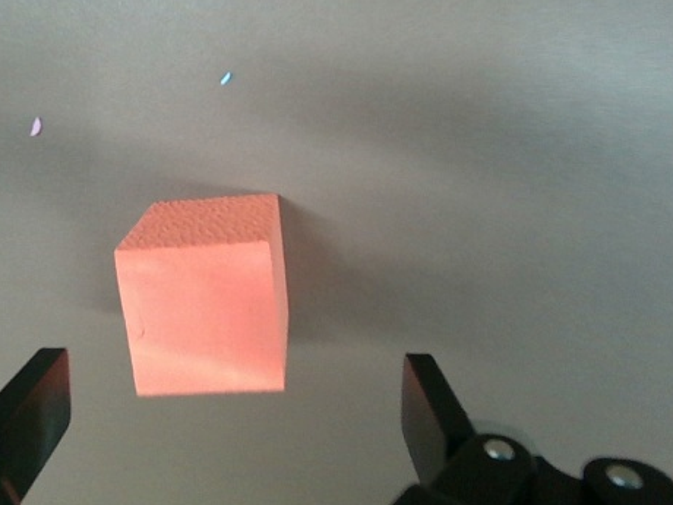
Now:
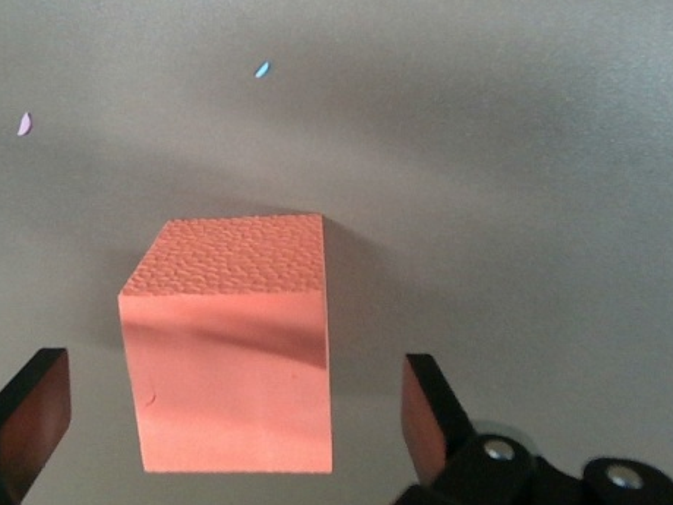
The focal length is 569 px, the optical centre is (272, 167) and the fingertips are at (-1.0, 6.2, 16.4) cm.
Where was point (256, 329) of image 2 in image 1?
[220, 273]
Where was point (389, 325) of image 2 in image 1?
[337, 283]
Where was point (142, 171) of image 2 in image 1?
[132, 163]
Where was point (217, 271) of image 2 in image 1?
[190, 233]
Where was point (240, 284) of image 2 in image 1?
[207, 240]
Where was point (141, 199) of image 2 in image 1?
[131, 185]
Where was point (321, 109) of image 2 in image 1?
[273, 109]
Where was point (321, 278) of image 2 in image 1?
[272, 237]
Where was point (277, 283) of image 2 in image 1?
[235, 238]
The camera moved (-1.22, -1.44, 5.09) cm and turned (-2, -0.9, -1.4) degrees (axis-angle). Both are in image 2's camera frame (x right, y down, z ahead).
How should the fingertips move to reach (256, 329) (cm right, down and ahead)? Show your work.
Same point in image 1: (220, 273)
Lens distortion: small
Without the rotation = (220, 273) rotated by (2, 0.9, 1.4) degrees = (227, 251)
Disparity in y = 251 - 329 = -78 px
Pixels from centre = 251 - 167 = 84 px
Depth = (focal length * move down - pixels from centre * move ahead) / disparity = (569 * (-1.44) - 84 * 5.09) / (-78) = (-819.36 - 427.56) / (-78) = -1246.92 / (-78) = 16.0 cm
Right of the camera = (x - centre x) * depth / focal length = (256 - 272) * 16.0 / 569 = -0.4 cm
Down from the camera = (y - centre y) * depth / focal length = (329 - 167) * 16.0 / 569 = 4.6 cm
From the fingertips = (right, down, depth) - fingertips = (-0.4, 4.6, 16.0) - (-1.0, 6.2, 16.4) = (0.6, -1.6, -0.4) cm
Is that point where the fingertips would close? maybe
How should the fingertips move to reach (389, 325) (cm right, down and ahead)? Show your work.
Same point in image 1: (337, 283)
Lens distortion: small
Without the rotation = (337, 283) rotated by (2, 0.9, 1.4) degrees = (343, 264)
Disparity in y = 264 - 325 = -61 px
Pixels from centre = 264 - 167 = 97 px
Depth = (focal length * move down - pixels from centre * move ahead) / disparity = (569 * (-1.44) - 97 * 5.09) / (-61) = (-819.36 - 493.73) / (-61) = -1313.09 / (-61) = 21.5 cm
Right of the camera = (x - centre x) * depth / focal length = (389 - 272) * 21.5 / 569 = 4.4 cm
Down from the camera = (y - centre y) * depth / focal length = (325 - 167) * 21.5 / 569 = 6.0 cm
From the fingertips = (right, down, depth) - fingertips = (4.4, 6.0, 21.5) - (-1.0, 6.2, 16.4) = (5.4, -0.2, 5.1) cm
Is that point where the fingertips would close? no
